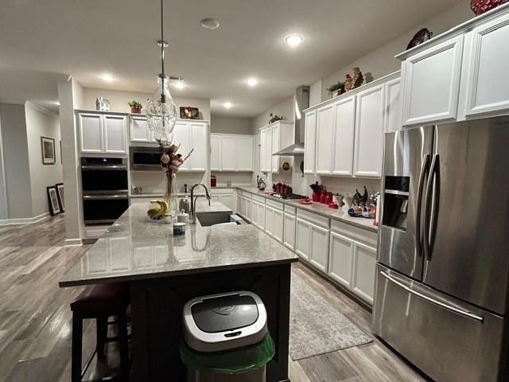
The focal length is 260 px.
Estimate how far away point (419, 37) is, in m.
2.412
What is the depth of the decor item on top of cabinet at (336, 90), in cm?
357.8
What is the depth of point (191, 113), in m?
5.410
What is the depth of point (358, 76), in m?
3.270
